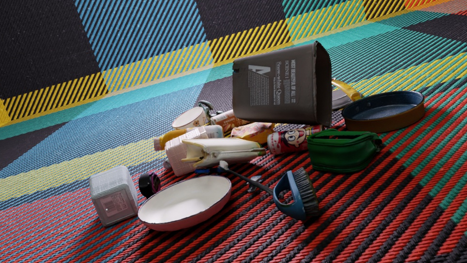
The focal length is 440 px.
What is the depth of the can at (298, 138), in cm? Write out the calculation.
Edges: (267, 139), (323, 129)
Real size ≈ 13.4 cm
Size in pixels = √((323 - 267)² + (139 - 129)²) = 57 px
Depth = focal length · real size / size in pixels = 440 · 13.4 / 57 = 103.4 cm
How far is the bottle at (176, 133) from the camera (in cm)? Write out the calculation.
Edges: (153, 143), (222, 128)
Real size ≈ 19.1 cm
Size in pixels = √((222 - 153)² + (143 - 128)²) = 71 px
Depth = focal length · real size / size in pixels = 440 · 19.1 / 71 = 118.4 cm
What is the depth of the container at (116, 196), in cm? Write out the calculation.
Edges: (105, 171), (124, 220)
Real size ≈ 11.6 cm
Size in pixels = √((124 - 105)² + (220 - 171)²) = 53 px
Depth = focal length · real size / size in pixels = 440 · 11.6 / 53 = 96.3 cm
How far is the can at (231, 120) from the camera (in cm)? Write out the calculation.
Edges: (210, 118), (249, 122)
Real size ≈ 12.1 cm
Size in pixels = √((249 - 210)² + (122 - 118)²) = 39 px
Depth = focal length · real size / size in pixels = 440 · 12.1 / 39 = 136.5 cm
